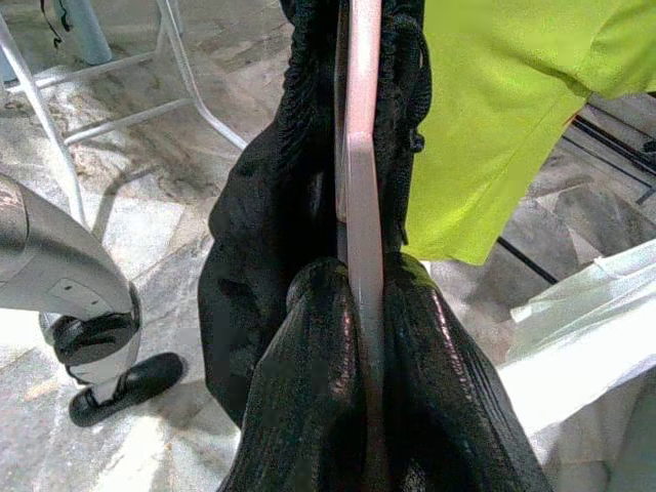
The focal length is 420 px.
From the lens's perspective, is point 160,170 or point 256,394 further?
point 160,170

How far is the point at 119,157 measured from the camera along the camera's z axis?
1.03 meters

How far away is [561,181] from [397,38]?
1384 millimetres

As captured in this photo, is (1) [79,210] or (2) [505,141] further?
(1) [79,210]

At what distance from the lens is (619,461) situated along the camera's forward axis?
0.75m

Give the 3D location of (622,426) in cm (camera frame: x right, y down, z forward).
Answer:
(61.3, 38.4, 85.5)

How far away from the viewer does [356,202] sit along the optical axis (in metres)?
0.08

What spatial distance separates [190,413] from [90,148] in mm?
709

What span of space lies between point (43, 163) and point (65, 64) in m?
0.43

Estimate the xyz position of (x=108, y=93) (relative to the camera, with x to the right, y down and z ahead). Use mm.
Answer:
(-616, -416, 1151)

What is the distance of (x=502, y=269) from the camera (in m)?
1.03

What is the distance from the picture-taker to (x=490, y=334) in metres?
0.92

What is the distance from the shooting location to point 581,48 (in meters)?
0.51

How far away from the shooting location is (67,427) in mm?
687

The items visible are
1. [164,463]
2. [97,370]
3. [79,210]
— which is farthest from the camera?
[79,210]

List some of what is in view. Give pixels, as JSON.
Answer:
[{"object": "pink hanger", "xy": [364, 185]}]

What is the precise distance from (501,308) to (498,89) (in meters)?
0.58

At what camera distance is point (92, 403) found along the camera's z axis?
683mm
